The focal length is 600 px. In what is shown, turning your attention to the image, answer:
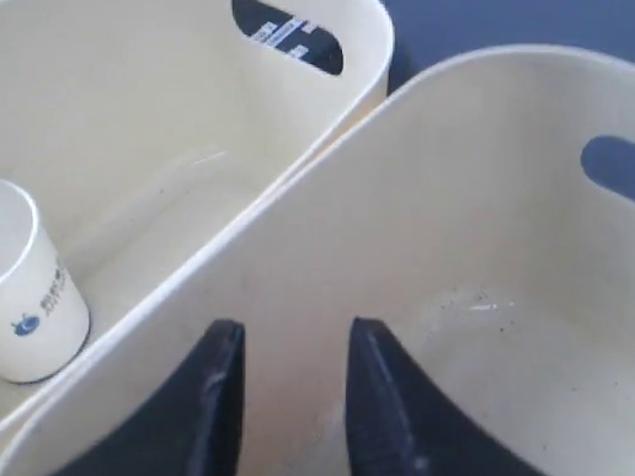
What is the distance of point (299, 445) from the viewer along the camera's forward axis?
0.27 m

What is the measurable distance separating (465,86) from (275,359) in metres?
0.13

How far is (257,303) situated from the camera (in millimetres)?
207

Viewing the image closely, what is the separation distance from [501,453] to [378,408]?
0.081ft

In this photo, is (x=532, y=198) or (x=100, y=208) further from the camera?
(x=100, y=208)

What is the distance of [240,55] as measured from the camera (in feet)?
1.08

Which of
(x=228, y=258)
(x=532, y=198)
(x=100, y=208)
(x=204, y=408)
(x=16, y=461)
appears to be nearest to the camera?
(x=204, y=408)

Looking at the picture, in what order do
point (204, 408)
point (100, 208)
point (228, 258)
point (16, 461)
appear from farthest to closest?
point (100, 208) → point (228, 258) → point (16, 461) → point (204, 408)

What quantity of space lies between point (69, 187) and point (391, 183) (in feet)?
0.64

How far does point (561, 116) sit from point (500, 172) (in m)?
0.04

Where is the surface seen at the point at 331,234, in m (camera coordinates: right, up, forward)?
(0.005, 0.001, 0.224)

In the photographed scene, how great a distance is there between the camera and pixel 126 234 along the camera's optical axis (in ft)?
1.19

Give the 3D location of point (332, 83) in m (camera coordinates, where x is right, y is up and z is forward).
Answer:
(0.008, 0.076, 0.293)

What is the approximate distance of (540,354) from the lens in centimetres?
28.9

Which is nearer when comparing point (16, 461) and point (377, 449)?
point (377, 449)

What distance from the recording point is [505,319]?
0.30 m

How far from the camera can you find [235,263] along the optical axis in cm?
19.0

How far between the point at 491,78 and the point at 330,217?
0.09 metres

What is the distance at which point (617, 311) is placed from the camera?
0.27m

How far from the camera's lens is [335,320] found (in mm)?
252

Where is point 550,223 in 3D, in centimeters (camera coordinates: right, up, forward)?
(10.3, 0.7, 27.3)

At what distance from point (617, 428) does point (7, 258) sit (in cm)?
28.2

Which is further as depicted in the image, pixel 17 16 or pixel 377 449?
pixel 17 16
